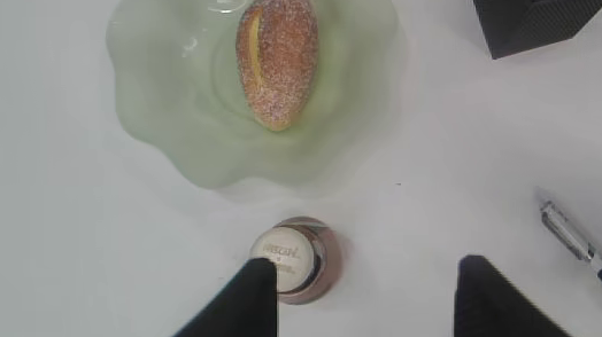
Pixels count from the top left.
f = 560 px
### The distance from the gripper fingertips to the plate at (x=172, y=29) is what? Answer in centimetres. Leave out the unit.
39.7

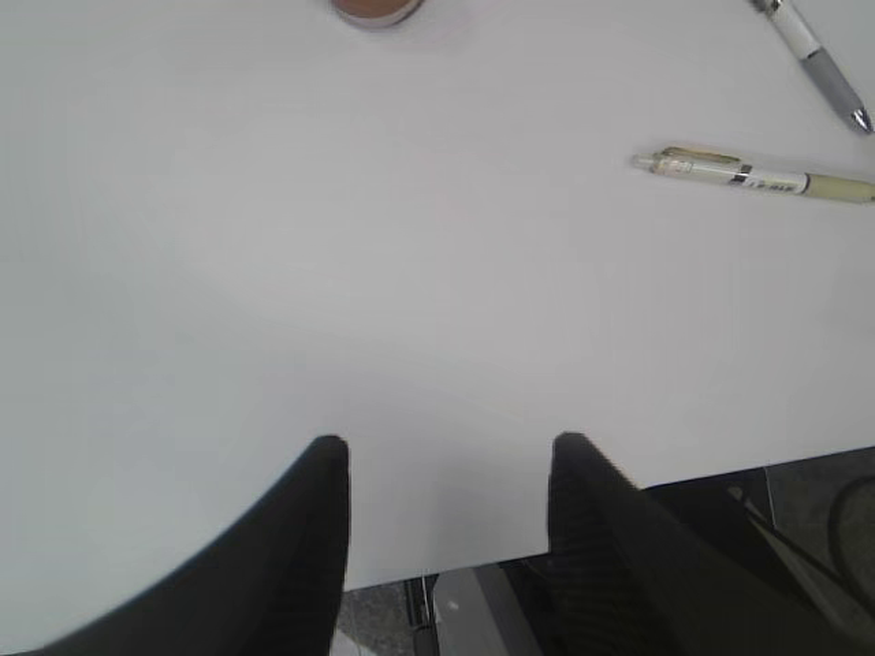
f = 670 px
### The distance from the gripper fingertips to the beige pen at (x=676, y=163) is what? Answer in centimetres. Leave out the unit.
28.7

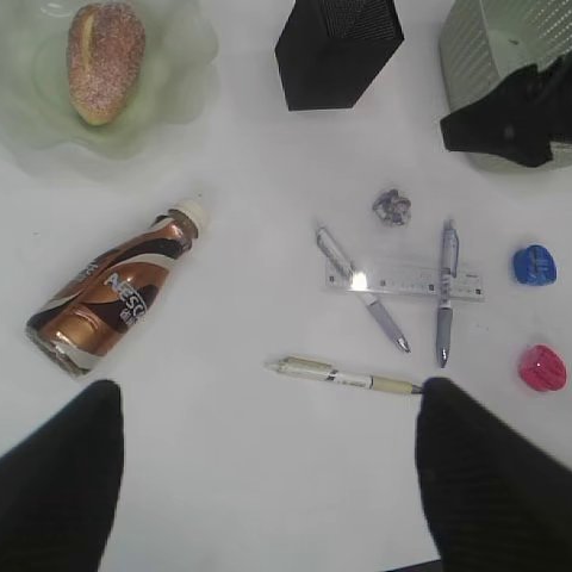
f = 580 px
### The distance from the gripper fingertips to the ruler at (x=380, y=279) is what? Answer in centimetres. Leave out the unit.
44.1

